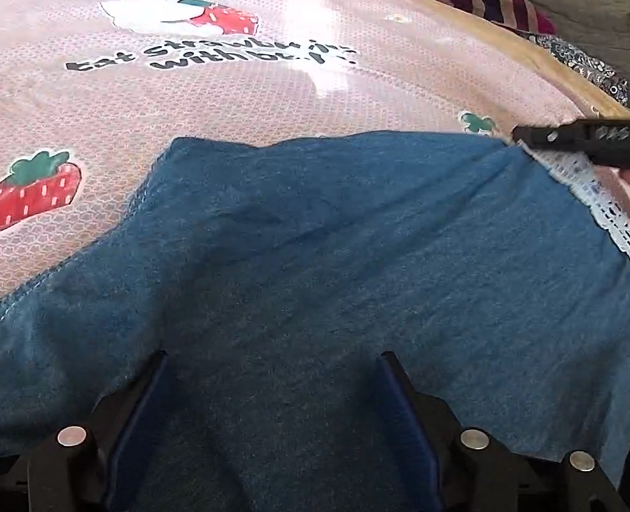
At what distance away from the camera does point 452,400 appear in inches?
4.66

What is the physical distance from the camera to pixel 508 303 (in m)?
0.150

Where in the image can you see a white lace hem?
(618, 235)

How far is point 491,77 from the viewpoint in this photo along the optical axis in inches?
14.73

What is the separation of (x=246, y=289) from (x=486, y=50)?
1.570 feet

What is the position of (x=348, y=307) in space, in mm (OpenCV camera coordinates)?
(11, 17, 131)

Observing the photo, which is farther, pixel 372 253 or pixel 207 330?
pixel 372 253

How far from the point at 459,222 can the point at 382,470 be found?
0.374ft

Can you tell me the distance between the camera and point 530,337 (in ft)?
0.465

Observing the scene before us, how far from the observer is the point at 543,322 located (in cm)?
14.8

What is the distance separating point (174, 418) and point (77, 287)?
1.91 inches

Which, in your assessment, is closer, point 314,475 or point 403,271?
point 314,475

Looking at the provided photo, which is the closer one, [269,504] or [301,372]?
[269,504]

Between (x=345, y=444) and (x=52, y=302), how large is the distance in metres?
0.095

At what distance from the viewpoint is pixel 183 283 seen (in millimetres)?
114

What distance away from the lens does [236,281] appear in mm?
123

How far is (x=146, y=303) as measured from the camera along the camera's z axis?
0.345ft

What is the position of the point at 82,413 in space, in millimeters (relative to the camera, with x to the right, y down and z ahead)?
(-59, 41, 83)
